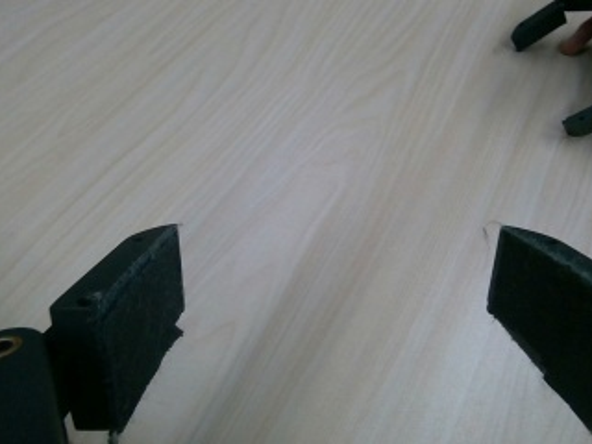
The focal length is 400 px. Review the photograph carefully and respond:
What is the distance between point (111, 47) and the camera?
332 mm

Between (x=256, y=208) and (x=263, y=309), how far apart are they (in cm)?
6.8

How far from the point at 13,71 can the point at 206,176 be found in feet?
0.62

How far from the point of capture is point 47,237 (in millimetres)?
251

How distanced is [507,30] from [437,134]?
150 millimetres

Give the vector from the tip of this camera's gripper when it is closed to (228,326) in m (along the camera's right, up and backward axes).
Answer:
(-0.049, -0.052, -0.115)

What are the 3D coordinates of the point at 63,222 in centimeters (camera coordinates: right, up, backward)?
(-14.7, -0.1, -25.6)

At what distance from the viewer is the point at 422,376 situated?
21.9cm

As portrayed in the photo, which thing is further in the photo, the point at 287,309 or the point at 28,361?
the point at 287,309

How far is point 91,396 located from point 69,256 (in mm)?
206

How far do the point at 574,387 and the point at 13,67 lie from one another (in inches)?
15.70

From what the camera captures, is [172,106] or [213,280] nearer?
[213,280]

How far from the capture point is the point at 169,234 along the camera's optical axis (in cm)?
9.0

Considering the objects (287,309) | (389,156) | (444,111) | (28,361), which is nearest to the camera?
(28,361)

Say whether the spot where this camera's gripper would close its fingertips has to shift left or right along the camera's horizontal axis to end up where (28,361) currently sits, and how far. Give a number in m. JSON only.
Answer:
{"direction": "left", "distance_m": 0.051}

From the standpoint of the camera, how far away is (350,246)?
0.25m

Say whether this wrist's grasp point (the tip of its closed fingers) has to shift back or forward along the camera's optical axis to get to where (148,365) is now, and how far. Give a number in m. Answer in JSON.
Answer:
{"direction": "back", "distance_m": 0.034}

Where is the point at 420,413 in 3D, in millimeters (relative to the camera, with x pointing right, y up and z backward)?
(66, -101, -211)

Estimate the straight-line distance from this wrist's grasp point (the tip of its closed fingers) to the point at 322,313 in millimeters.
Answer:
128

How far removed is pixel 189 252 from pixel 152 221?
34 millimetres

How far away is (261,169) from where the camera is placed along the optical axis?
0.914 ft

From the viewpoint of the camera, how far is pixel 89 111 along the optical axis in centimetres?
29.8

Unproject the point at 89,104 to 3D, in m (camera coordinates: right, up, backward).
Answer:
(-0.155, 0.088, -0.302)

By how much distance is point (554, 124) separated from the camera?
12.05 inches

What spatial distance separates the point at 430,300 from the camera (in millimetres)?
239

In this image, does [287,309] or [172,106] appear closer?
[287,309]

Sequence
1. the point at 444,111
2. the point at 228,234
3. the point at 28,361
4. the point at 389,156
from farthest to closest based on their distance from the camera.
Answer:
the point at 444,111
the point at 389,156
the point at 228,234
the point at 28,361
